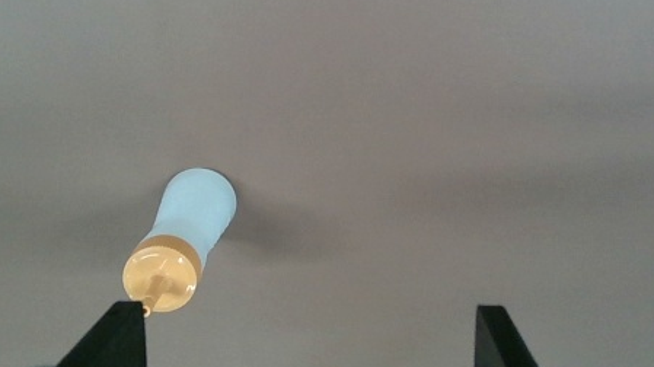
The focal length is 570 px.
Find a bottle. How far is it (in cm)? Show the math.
Position in the image: (162, 275)
Endpoints: (152, 229), (206, 257)
Apparent span = √((206 - 152)² + (257 - 229)²) = 61 px
Real span ≈ 4.7 cm
Depth = focal length × real span / apparent span = 570 × 4.7 / 61 = 43.9 cm
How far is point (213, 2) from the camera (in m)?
0.518
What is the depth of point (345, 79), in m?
0.537
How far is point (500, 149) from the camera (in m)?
0.559
